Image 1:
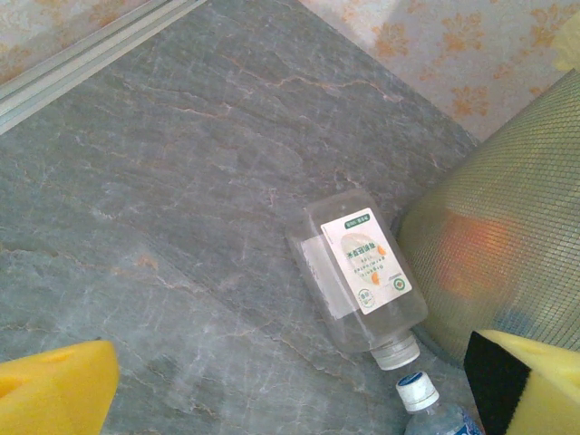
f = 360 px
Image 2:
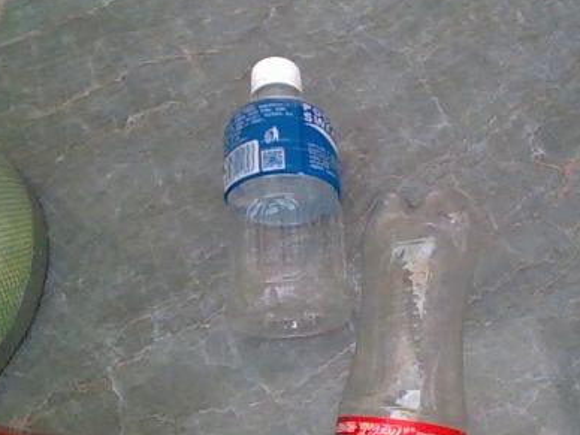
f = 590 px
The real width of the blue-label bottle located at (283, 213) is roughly 6.2 centimetres.
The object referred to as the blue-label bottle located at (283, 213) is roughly 16.4 centimetres long.
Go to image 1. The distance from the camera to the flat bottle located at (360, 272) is 31.9 centimetres.
